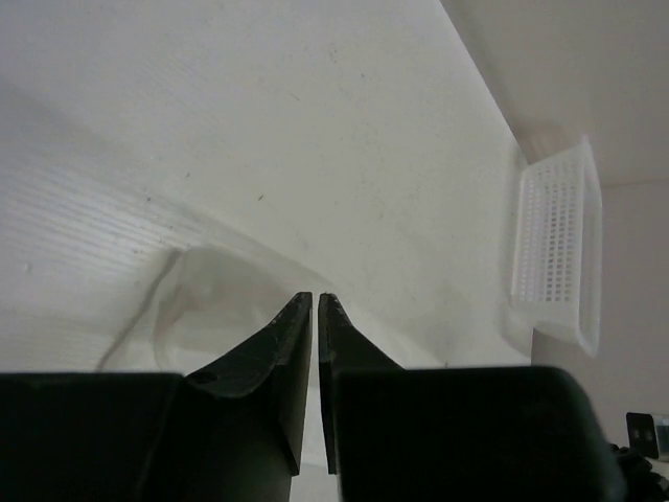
Question: Okay, the spot at pixel (181, 323) versus the spot at pixel (409, 51): which one's closer to the camera?
1) the spot at pixel (181, 323)
2) the spot at pixel (409, 51)
Answer: 1

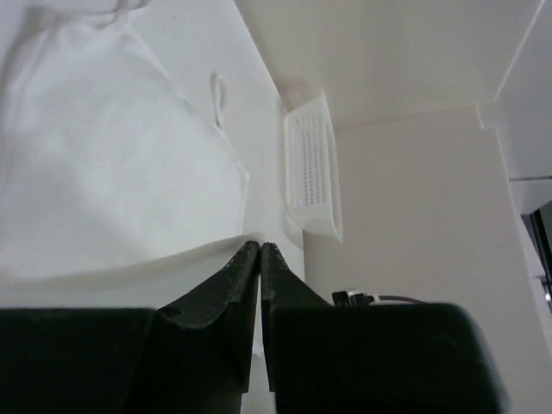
Question: Okay, the spot at pixel (395, 144) versus the spot at pixel (468, 34): which one's closer to the camera?
1) the spot at pixel (395, 144)
2) the spot at pixel (468, 34)
Answer: 2

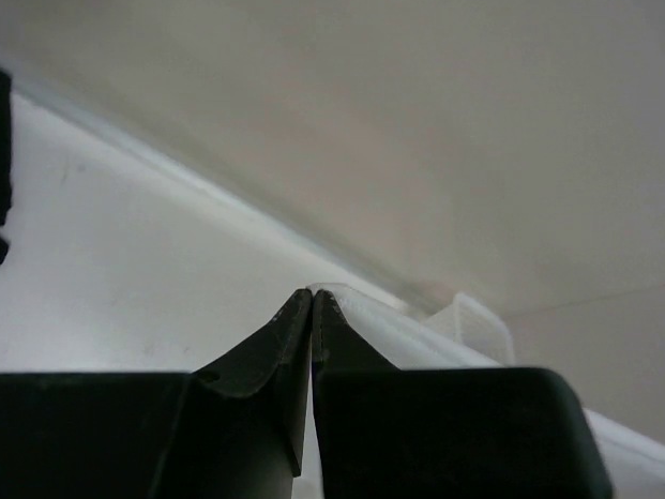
Question: Okay, the spot at pixel (613, 244) versus the spot at pixel (179, 351): which one's closer to the camera?
1) the spot at pixel (179, 351)
2) the spot at pixel (613, 244)
Answer: 1

